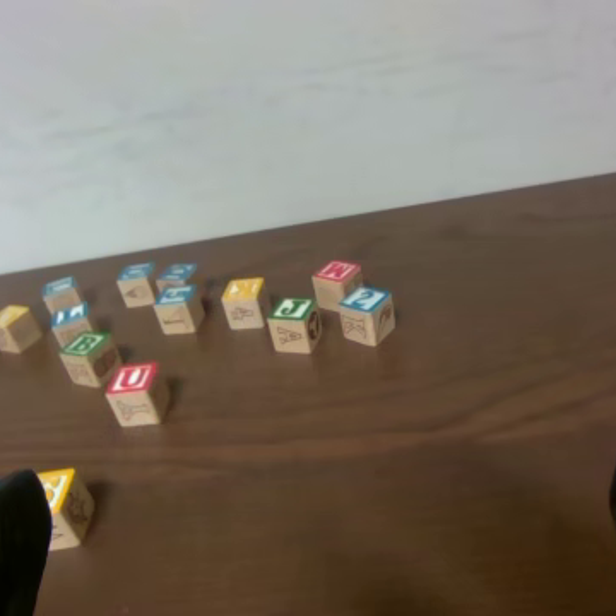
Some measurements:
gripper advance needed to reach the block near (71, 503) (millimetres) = 156
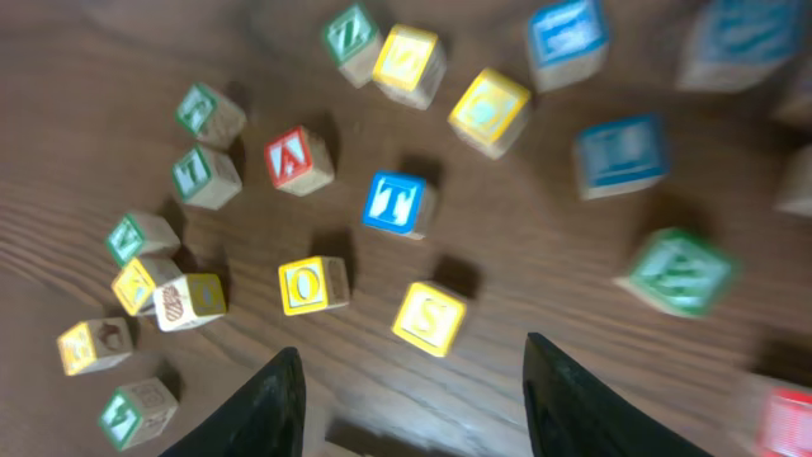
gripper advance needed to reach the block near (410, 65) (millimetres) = 180
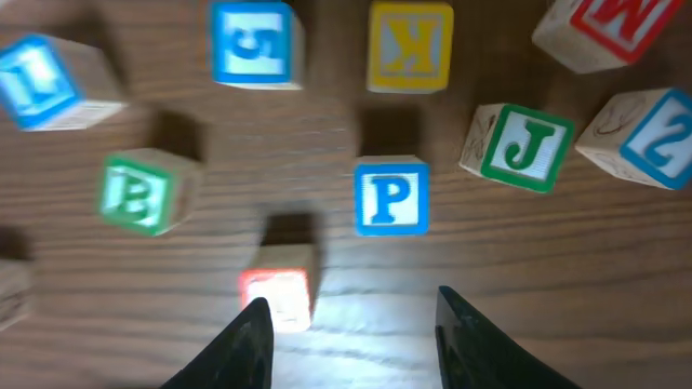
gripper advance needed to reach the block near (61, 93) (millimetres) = 74
